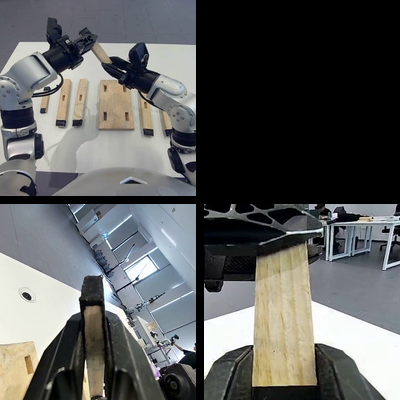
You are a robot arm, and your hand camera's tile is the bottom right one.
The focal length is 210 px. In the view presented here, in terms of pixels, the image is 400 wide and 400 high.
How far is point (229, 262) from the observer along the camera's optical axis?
15.0cm

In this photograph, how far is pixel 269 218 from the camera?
11.5 cm

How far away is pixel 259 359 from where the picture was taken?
9.1 centimetres

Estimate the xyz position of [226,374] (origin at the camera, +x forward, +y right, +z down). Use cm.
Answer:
(6.5, -2.5, 2.4)

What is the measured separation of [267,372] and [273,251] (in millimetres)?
64

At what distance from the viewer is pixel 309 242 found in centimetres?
13.2

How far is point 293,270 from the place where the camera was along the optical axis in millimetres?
112

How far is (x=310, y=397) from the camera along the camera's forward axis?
0.082 m

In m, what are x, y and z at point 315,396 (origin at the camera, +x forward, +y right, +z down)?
(0.082, 0.006, 0.039)

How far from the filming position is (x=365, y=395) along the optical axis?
0.195 ft

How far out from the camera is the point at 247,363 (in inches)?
3.25

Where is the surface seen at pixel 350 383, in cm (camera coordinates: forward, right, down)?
(6.3, 1.5, 2.5)

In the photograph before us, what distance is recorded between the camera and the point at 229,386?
0.202ft
